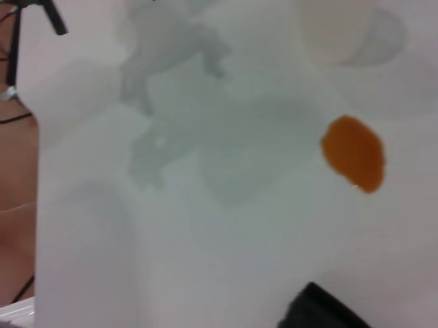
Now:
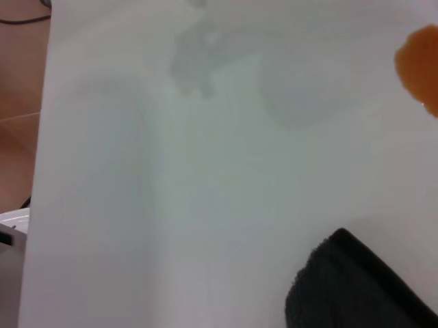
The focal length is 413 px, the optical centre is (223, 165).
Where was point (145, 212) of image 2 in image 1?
[136, 291]
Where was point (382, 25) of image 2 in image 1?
[317, 113]
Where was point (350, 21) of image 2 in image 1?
[291, 112]
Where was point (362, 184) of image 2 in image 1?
[315, 246]
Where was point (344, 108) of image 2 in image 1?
[294, 183]
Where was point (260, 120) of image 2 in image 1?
[227, 200]
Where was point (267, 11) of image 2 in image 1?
[224, 110]
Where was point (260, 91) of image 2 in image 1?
[225, 175]
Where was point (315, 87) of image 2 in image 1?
[269, 168]
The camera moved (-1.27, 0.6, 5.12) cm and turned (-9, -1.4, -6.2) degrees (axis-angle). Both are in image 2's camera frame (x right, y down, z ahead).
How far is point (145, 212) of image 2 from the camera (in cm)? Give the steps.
In image 1: (136, 291)
Lens distortion: small
With the camera's turn undone = (136, 291) rotated by (9, 1.4, 6.2) degrees = (140, 213)
Disparity in x = 140 - 145 = -5 px, too small to triangulate
Depth by eye ≈ 24.1 cm
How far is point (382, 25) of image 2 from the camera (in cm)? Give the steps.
In image 1: (317, 113)
Lens distortion: small
With the camera's turn undone = (317, 113) rotated by (9, 1.4, 6.2) degrees = (340, 56)
Disparity in x = 340 - 382 = -42 px
Pixels from centre = 340 - 223 = 117 px
Depth = (focal length × move right - pixels from centre × move ahead) / disparity = (413 × (-1.27) - 117 × 5.12) / (-42) = (-524.51 - 599.04) / (-42) = -1123.55 / (-42) = 26.8 cm
